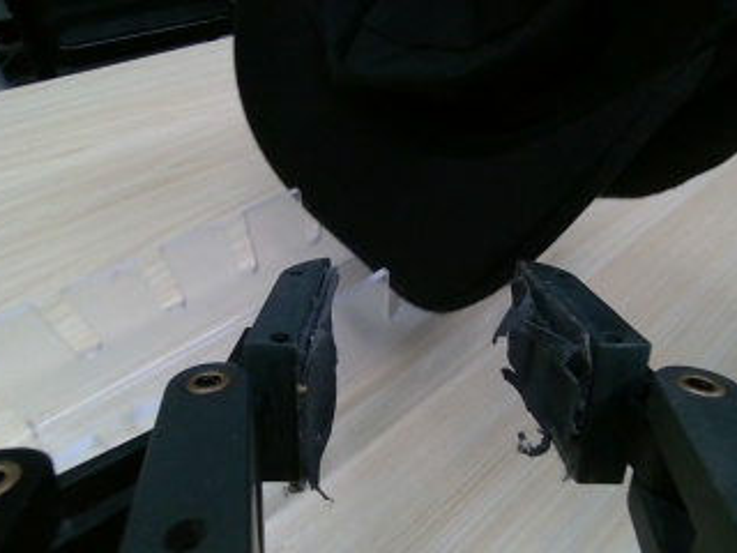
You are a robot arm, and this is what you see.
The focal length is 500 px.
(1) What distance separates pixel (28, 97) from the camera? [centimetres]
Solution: 40.1 centimetres
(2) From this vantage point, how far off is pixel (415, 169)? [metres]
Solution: 0.188 metres
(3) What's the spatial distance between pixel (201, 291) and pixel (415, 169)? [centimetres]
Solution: 11.5 centimetres
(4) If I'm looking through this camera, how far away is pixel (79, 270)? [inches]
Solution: 11.4 inches
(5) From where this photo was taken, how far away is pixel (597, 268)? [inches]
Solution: 12.2 inches
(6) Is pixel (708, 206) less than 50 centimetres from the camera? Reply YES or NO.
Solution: YES
